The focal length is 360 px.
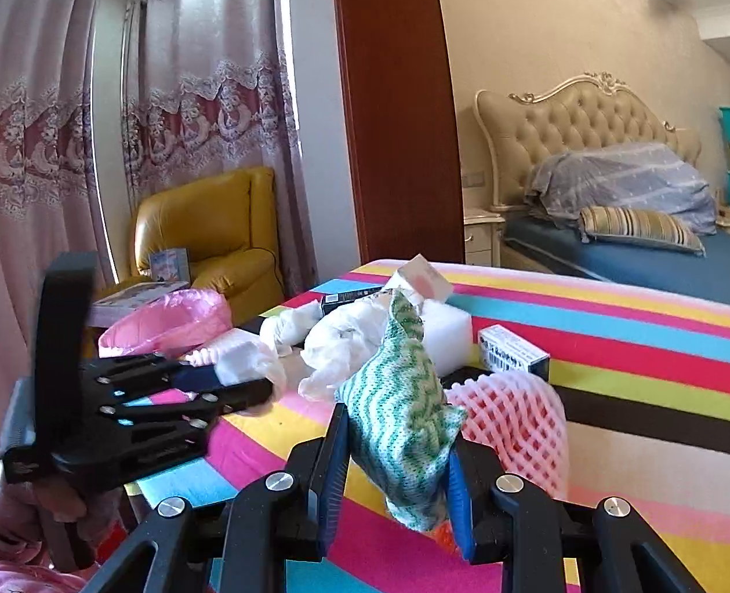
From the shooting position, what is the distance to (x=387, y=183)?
2.777 feet

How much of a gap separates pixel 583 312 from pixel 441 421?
1.274 feet

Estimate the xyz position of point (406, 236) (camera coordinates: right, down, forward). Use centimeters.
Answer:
(10.2, -15.3, 89.2)

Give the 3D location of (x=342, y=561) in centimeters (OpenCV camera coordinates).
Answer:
(-1.5, 14.4, 15.7)

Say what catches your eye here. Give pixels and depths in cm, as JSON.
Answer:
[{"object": "yellow armchair", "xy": [215, 241], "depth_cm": 160.8}, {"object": "bed", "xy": [679, 258], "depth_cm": 94.4}, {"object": "green-and-white cloth", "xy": [407, 415], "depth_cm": 9.8}]

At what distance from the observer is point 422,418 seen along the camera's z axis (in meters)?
0.10

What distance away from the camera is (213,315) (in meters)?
0.50

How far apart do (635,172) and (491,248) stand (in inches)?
37.30

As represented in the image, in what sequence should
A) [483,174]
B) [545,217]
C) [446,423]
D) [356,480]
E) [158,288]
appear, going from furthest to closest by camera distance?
[483,174] > [545,217] > [158,288] > [356,480] > [446,423]

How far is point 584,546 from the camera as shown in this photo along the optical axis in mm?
51

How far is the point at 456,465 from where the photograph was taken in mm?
83

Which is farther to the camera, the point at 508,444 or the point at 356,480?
the point at 356,480

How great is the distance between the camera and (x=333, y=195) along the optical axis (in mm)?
1689

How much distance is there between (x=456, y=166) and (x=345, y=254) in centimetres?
99.9

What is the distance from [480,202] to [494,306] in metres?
1.76

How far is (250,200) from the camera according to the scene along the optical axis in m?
1.64

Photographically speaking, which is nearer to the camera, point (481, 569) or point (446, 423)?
point (446, 423)

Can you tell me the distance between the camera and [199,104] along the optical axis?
1.69 m
